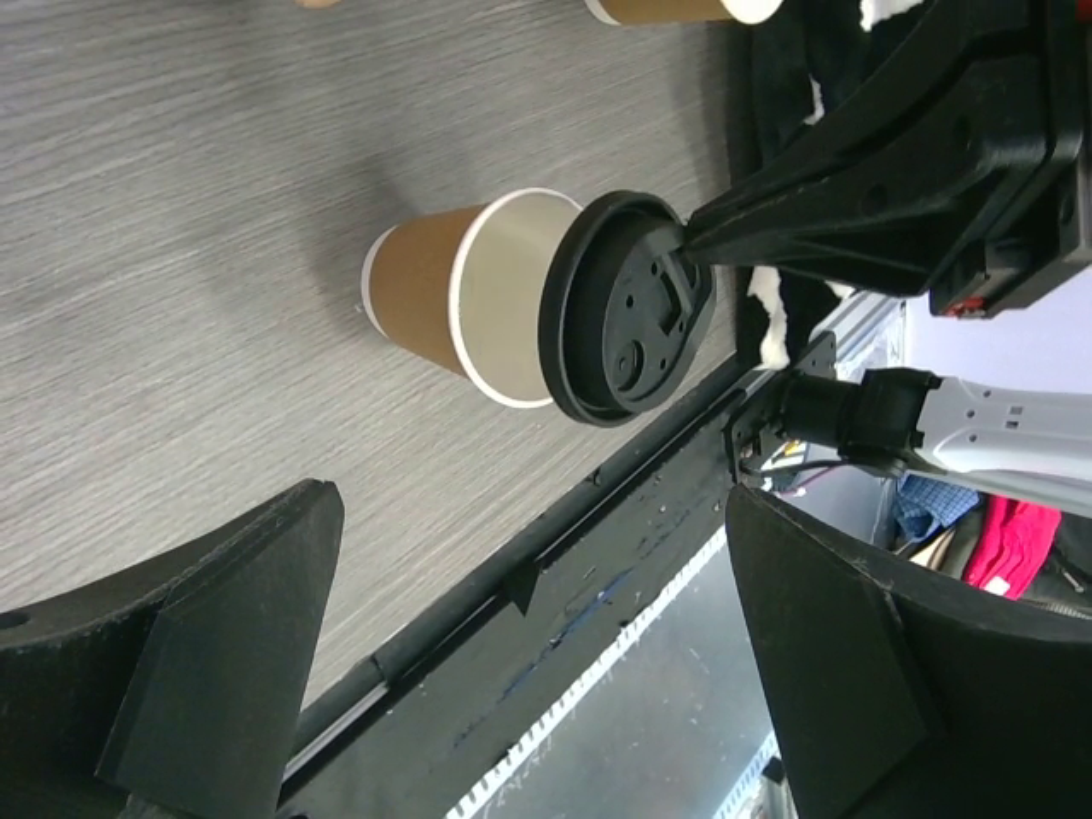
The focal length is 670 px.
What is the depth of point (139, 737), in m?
0.074
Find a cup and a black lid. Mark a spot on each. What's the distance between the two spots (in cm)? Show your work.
Cup: at (453, 280), depth: about 24.1 cm
Black lid: at (627, 307), depth: about 23.2 cm
Difference across the image: about 6.3 cm
Depth difference = 24.1 - 23.2 = 0.9 cm
Distance = sqrt(difference across the image^2 + depth difference^2) = sqrt(6.3^2 + 0.9^2) = 6.4 cm
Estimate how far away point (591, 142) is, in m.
0.401
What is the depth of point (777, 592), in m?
0.117
